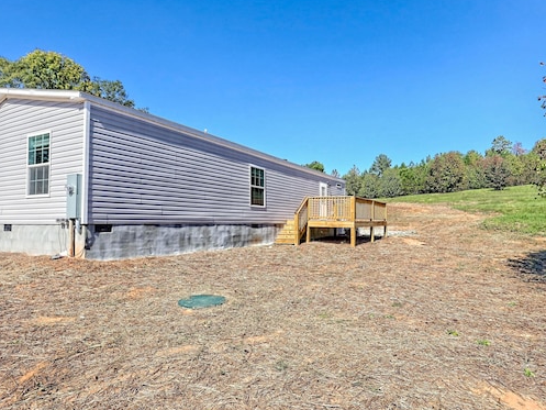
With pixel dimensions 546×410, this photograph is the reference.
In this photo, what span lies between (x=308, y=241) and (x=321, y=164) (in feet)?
132

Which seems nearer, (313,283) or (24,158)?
(313,283)

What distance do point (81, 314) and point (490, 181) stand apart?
139 feet

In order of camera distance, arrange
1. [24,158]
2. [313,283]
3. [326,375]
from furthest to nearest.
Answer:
[24,158], [313,283], [326,375]

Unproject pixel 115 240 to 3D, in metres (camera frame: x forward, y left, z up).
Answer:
(7.59, 3.72, -0.83)

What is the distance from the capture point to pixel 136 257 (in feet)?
26.2

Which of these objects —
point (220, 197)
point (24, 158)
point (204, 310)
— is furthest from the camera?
point (220, 197)

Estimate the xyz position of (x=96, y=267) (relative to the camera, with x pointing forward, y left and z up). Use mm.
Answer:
(6698, 3680, -1305)

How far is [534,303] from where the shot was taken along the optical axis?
4717 mm

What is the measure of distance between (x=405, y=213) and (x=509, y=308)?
59.1ft

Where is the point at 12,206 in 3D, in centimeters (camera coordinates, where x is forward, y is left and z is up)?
(849, 683, -3)

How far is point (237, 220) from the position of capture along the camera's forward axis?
11.2 m

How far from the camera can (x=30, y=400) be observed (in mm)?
2391

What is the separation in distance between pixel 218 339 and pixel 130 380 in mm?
1047

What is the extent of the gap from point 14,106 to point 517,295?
12271 mm

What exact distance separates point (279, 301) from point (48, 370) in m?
2.96

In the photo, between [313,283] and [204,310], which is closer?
[204,310]

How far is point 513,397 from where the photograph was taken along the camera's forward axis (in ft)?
7.70

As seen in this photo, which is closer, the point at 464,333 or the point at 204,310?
the point at 464,333

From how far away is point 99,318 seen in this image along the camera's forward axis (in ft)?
13.8

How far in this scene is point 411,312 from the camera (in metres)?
4.39

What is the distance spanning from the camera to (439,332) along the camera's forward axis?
3.65 metres

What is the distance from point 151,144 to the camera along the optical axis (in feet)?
27.6
